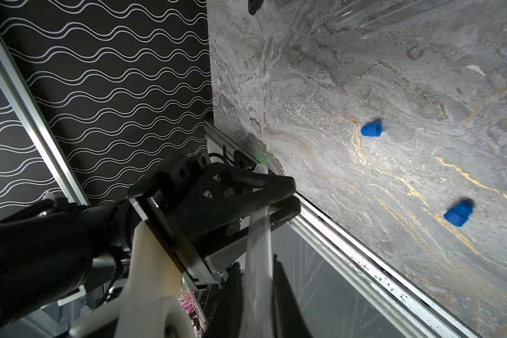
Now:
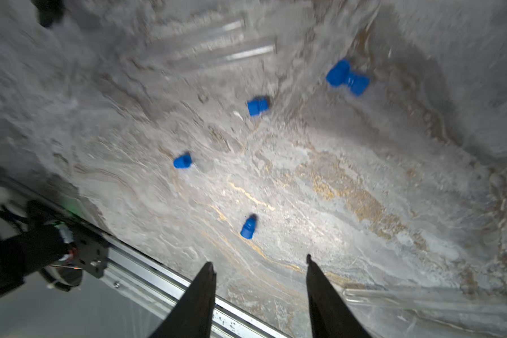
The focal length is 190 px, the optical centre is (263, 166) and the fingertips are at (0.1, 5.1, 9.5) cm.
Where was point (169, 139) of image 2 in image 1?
[356, 105]
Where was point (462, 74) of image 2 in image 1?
out of view
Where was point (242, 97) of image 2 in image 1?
[494, 41]
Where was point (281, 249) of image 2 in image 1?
out of view
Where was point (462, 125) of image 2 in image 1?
out of view
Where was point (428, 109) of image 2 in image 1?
out of view
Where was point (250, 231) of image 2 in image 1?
[462, 218]
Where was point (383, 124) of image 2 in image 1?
out of view
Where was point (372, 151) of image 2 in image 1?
out of view
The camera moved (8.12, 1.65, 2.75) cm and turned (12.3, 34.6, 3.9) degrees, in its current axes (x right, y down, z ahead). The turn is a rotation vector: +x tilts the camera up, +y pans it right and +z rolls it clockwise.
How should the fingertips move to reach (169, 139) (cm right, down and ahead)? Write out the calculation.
Same point in image 1: (356, 105)
Lens distortion: small
Without the rotation = (356, 105) rotated by (-12.3, -34.6, -3.9) degrees = (231, 150)
Parallax in x = 231 - 169 = 62 px
Pixels from centre = 231 - 263 = -32 px
Depth = (focal length * move right - pixels from centre * move ahead) / parallax = (190 * 8.12 - (-32) * 2.75) / 62 = (1542.8 - (-88)) / 62 = 1630.8 / 62 = 26.3 cm
Right of the camera ≈ -13.0 cm
Down from the camera ≈ -3.5 cm
Offset = (right, down, depth) - fingertips = (-13.0, -3.5, 26.3) - (0.1, 5.1, 9.5) = (-13.1, -8.6, 16.8) cm
Between the fingers? no
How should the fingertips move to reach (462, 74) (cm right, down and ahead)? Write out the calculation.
Same point in image 1: out of view, so can't triangulate
Depth by eye ≈ 16.6 cm
Right of the camera ≈ 17.4 cm
Down from the camera ≈ -7.5 cm
Offset = (right, down, depth) - fingertips = (17.4, -7.5, 16.6) - (0.1, 5.1, 9.5) = (17.3, -12.6, 7.1) cm
Between the fingers? no
